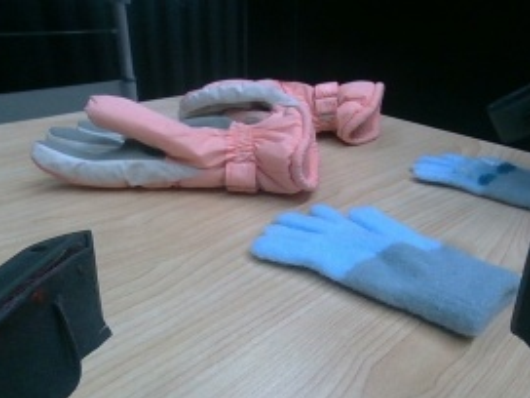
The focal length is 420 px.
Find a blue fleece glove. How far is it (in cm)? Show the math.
Position in the image: (357, 248)
Opposite edges: (276, 218), (504, 304)
Size in pixels = sqrt((504 - 276)^2 + (304 - 218)^2) = 244 px
True size: about 13.2 cm
Depth = focal length * true size / size in pixels = 420 * 13.2 / 244 = 22.7 cm
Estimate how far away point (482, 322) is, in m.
0.181
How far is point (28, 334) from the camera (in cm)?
7.0
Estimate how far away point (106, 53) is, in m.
1.627
